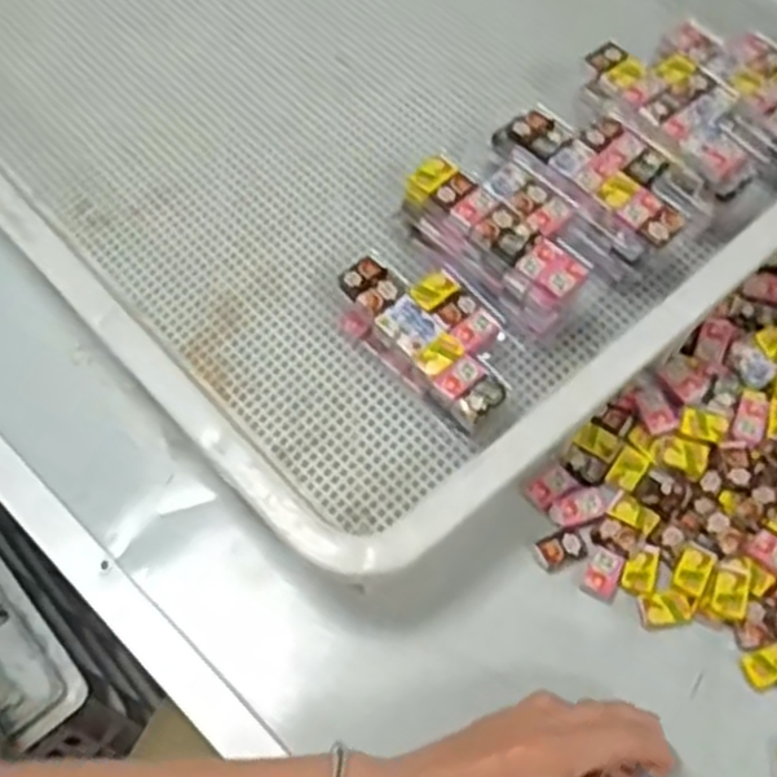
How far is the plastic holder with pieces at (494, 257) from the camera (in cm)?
53.5
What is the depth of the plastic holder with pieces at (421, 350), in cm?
52.0
